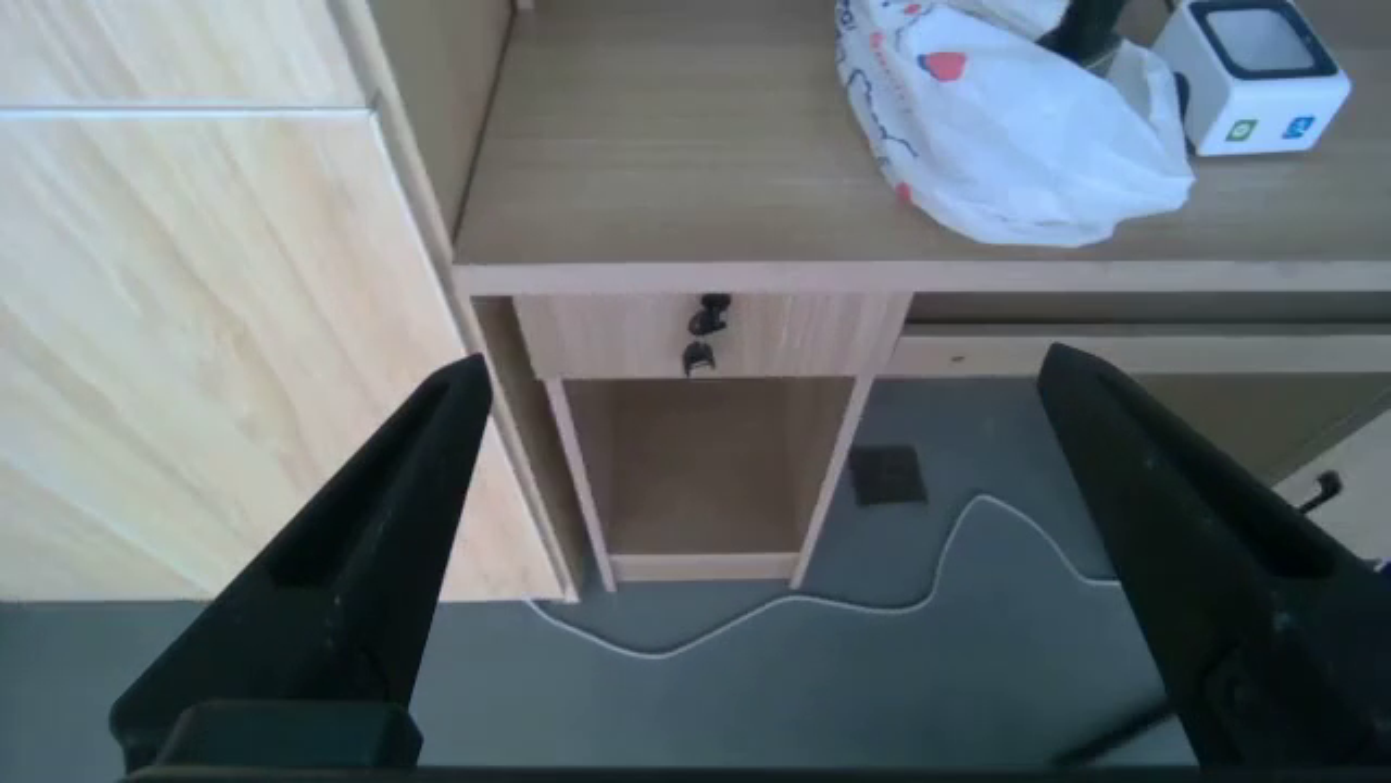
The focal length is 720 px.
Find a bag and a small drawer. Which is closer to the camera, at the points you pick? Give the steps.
Bag: pixel (1031, 151), depth: about 43.3 cm
Small drawer: pixel (809, 333), depth: about 55.2 cm
Compare the depths: 43.3 < 55.2
Closer: bag
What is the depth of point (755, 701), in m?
0.972
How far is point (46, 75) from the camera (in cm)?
36.1
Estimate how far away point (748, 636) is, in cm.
102.2
